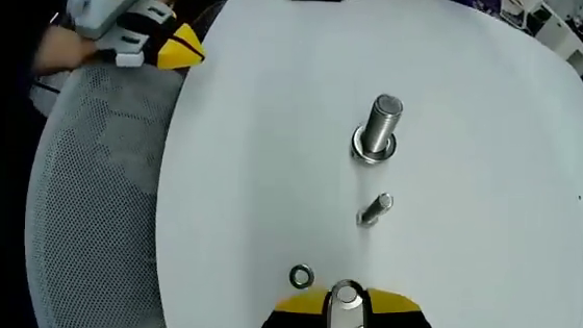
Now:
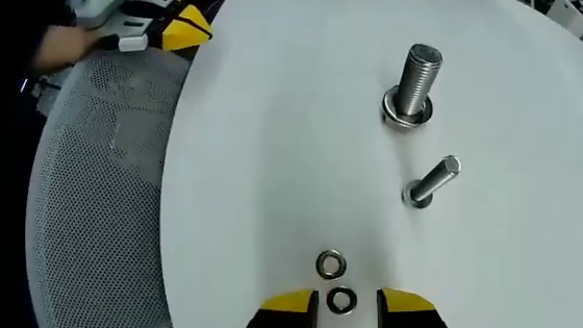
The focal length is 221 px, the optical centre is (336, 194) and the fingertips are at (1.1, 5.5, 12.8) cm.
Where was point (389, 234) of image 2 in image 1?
[347, 251]
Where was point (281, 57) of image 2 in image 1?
[267, 83]
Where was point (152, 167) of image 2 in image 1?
[147, 176]
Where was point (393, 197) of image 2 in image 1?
[352, 220]
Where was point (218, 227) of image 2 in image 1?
[208, 238]
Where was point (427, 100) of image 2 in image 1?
[392, 137]
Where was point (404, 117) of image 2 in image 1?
[369, 154]
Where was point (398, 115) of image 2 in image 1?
[364, 152]
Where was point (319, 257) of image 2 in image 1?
[292, 270]
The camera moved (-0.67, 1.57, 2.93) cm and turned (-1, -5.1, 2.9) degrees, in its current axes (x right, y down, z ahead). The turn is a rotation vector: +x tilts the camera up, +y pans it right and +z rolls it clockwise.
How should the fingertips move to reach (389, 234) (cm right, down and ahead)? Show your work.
Match in image 1: (347, 251)
Lens distortion: too large to triangulate
Estimated depth ≈ 13.7 cm
Right of the camera ≈ 3.4 cm
Down from the camera ≈ 2.6 cm
From the fingertips = (right, down, depth) − fingertips = (3.4, 2.6, 13.7) − (1.1, 5.5, 12.8) = (2.3, -2.9, 0.9) cm
Between the fingers? no
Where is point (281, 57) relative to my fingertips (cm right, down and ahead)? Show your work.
Match in image 1: (267, 83)
Lens distortion: too large to triangulate
Estimated depth ≈ 18.2 cm
Right of the camera ≈ -5.5 cm
Down from the camera ≈ -13.5 cm
From the fingertips = (right, down, depth) − fingertips = (-5.5, -13.5, 18.2) − (1.1, 5.5, 12.8) = (-6.6, -19.0, 5.4) cm
Between the fingers? no
